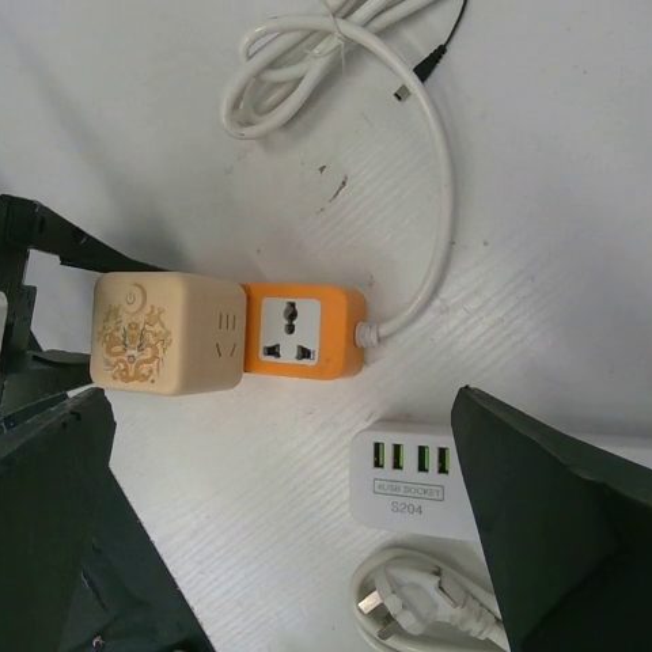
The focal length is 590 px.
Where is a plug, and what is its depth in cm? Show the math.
Location: (170, 318)
Edges: (92, 329), (244, 337)
Size in the image = sqrt((244 - 92)^2 + (337 - 329)^2) = 152 px
Physical size: about 7.3 cm
Distance = focal length * physical size / size in the image = 590 * 7.3 / 152 = 28.3 cm
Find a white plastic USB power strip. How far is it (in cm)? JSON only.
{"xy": [405, 492], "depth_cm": 28.1}
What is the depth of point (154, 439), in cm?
37.6
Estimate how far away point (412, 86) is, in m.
0.305
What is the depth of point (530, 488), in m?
0.104
